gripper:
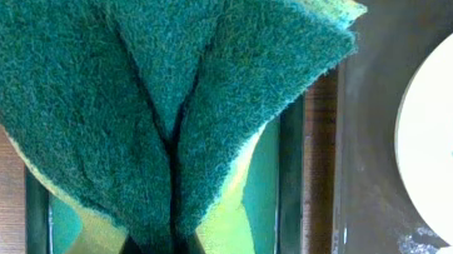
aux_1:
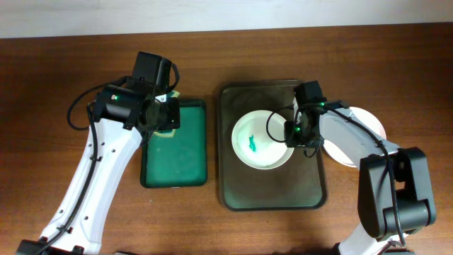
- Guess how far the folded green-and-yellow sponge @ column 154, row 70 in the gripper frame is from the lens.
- 7.8 cm
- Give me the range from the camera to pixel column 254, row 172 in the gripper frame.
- 31.6 cm
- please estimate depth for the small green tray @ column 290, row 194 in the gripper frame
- 30.2 cm
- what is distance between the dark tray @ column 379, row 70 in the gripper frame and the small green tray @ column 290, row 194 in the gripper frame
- 11.9 cm
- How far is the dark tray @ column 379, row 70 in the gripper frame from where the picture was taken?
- 32.8 cm
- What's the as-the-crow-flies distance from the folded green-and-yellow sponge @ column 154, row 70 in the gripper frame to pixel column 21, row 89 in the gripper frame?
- 2.6 cm
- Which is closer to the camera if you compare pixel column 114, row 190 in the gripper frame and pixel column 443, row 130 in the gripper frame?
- pixel column 114, row 190 in the gripper frame
